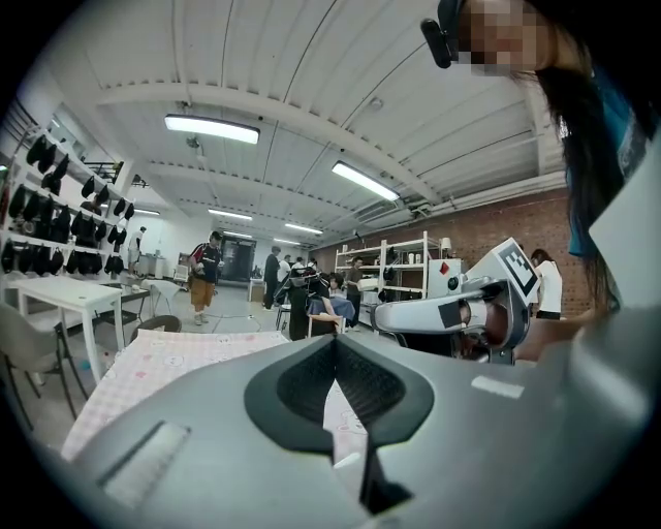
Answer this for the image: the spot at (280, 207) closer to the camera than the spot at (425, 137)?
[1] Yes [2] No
2
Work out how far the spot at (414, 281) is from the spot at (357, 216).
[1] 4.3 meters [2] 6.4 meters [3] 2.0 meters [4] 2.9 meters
3
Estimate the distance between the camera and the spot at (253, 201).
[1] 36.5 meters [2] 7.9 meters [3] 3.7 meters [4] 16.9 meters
3
